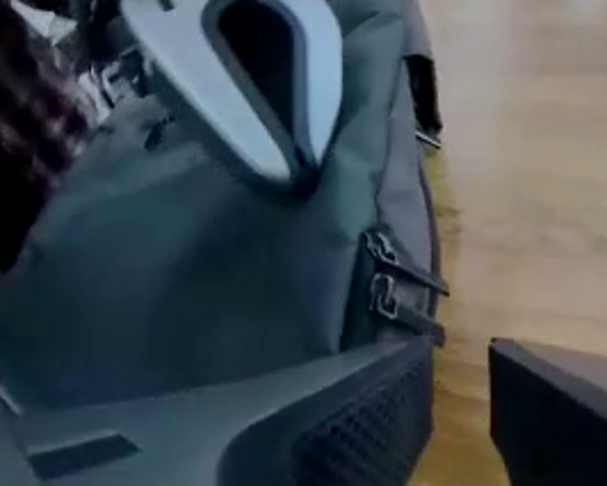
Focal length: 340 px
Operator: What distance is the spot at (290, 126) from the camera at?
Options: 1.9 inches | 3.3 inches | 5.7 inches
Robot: 5.7 inches
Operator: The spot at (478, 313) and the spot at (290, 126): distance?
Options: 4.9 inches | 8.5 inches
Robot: 4.9 inches
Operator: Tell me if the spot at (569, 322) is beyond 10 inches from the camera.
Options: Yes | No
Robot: No
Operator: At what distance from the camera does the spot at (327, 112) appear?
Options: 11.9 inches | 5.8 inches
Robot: 5.8 inches
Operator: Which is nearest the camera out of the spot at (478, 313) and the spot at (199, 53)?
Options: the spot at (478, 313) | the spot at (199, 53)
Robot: the spot at (199, 53)
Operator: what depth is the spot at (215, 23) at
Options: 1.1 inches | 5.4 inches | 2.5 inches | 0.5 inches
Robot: 5.4 inches
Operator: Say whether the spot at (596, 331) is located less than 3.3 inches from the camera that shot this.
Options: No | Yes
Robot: No
